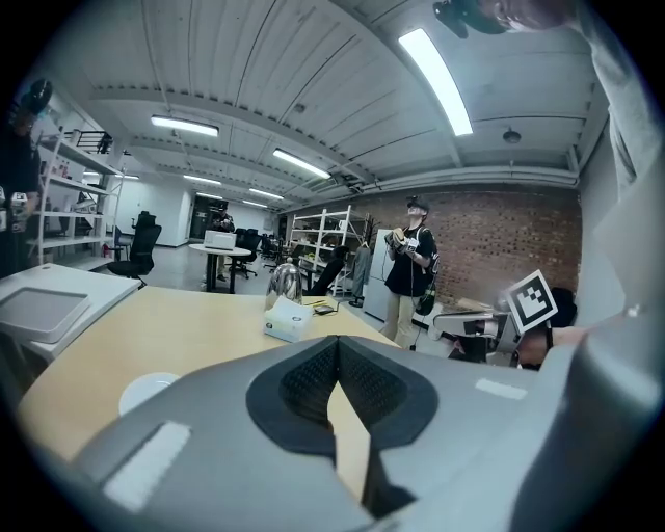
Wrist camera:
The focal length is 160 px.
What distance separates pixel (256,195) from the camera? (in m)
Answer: 4.65
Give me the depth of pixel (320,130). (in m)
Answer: 2.08
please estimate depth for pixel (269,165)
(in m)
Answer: 3.52
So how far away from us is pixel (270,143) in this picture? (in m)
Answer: 2.55
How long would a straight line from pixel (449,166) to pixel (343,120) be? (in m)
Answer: 2.00
